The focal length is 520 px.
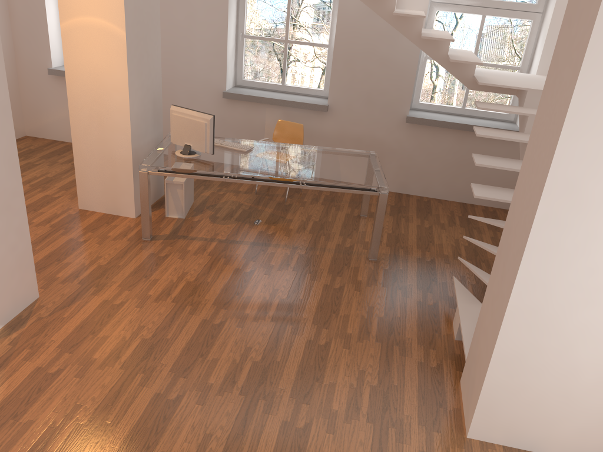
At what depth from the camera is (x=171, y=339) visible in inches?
145

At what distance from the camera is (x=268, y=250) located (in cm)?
498

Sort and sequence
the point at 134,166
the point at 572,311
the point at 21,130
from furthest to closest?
the point at 21,130, the point at 134,166, the point at 572,311

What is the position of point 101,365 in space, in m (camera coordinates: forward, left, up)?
(3.38, 1.29, -0.90)

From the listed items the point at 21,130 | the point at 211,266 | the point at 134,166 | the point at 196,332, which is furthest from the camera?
the point at 21,130

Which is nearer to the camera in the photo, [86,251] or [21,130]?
[86,251]

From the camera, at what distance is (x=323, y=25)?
26.4ft

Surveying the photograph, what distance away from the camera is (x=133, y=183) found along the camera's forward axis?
5.19m

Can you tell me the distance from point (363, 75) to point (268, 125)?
134 centimetres

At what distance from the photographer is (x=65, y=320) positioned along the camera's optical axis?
12.3 ft

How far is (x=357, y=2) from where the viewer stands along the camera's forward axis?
5887 mm

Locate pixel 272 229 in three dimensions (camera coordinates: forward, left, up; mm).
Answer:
(5410, 296, -34)

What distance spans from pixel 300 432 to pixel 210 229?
2.70m

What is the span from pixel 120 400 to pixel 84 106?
9.87ft

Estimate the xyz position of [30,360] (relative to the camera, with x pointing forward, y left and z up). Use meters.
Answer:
(3.36, 1.74, -0.86)

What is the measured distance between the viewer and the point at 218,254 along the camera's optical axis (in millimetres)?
4823

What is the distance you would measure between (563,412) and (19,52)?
7.39 metres

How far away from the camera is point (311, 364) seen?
3568 millimetres

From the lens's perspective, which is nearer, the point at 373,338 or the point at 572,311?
the point at 572,311

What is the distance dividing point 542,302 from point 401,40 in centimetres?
415

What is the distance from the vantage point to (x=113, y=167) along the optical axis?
5.16 meters

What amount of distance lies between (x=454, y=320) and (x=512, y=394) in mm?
1219

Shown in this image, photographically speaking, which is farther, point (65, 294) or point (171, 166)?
point (171, 166)
